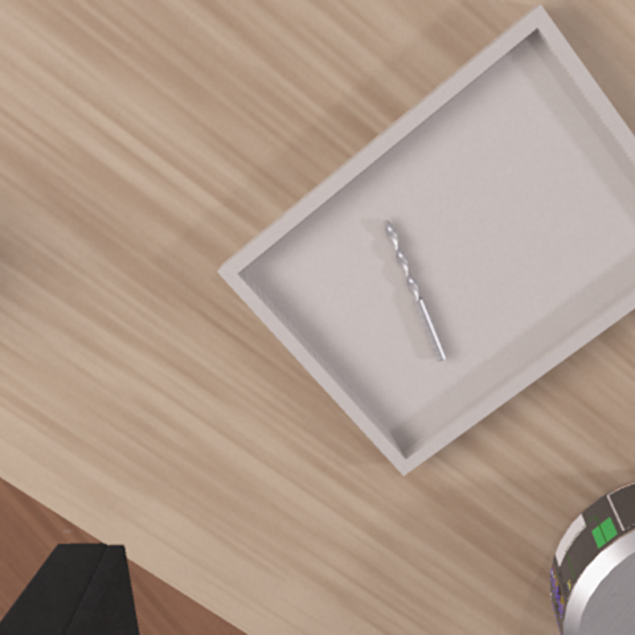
Before approaching the tray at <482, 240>, the arm must first move three centimetres right and zero centimetres up.
The side-to-side move that centers the gripper on the surface at <614, 390> is seven centimetres right.
Laterally, the surface at <166, 570> lies away from the gripper tips by eight centimetres left.
Depth-wise, along the approach, the drill bit lies in front of the fingers by sixteen centimetres.
